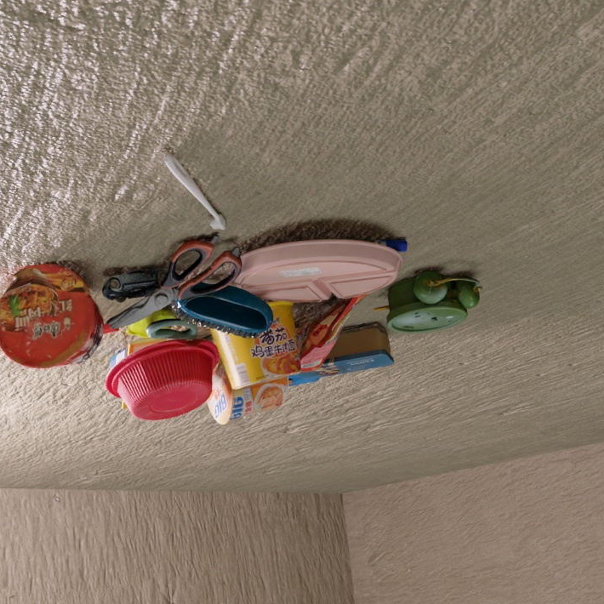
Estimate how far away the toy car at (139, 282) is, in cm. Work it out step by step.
Opposite edges: (101, 292), (166, 276)
Physical size parallel to the image plane ≈ 9.0 cm
Size in pixels = √((166 − 101)² + (292 − 276)²) = 67 px
Focal length ≈ 780 px
Depth = focal length × physical size ÷ size in pixels = 780 × 9.0 ÷ 67 = 104.8 cm
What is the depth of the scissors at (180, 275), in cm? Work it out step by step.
Opposite edges: (111, 299), (237, 250)
Physical size parallel to the image plane ≈ 17.5 cm
Size in pixels = √((237 − 111)² + (299 − 250)²) = 135 px
Depth = focal length × physical size ÷ size in pixels = 780 × 17.5 ÷ 135 = 101.1 cm
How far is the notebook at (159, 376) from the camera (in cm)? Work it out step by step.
Opposite edges: (118, 381), (212, 381)
Physical size parallel to the image plane ≈ 16.1 cm
Size in pixels = 212 − 118 = 94 px
Depth = focal length × physical size ÷ size in pixels = 780 × 16.1 ÷ 94 = 133.6 cm
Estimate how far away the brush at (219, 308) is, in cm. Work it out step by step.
Opposite edges: (177, 301), (271, 326)
Physical size parallel to the image plane ≈ 13.2 cm
Size in pixels = √((271 − 177)² + (326 − 301)²) = 97 px
Depth = focal length × physical size ÷ size in pixels = 780 × 13.2 ÷ 97 = 106.1 cm
